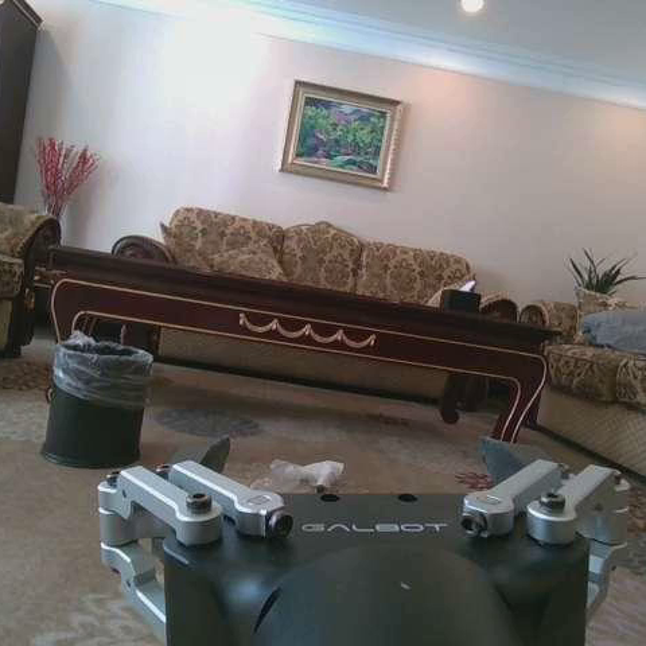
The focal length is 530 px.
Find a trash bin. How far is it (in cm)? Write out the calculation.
Position in the image: (101, 377)
Endpoints: (51, 396), (143, 409)
Size in pixels = √((143 - 51)² + (409 - 396)²) = 93 px
Real size ≈ 20.6 cm
Depth = focal length · real size / size in pixels = 530 · 20.6 / 93 = 117.4 cm
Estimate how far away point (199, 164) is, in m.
3.731
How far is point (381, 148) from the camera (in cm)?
379.7
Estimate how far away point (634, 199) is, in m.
3.949
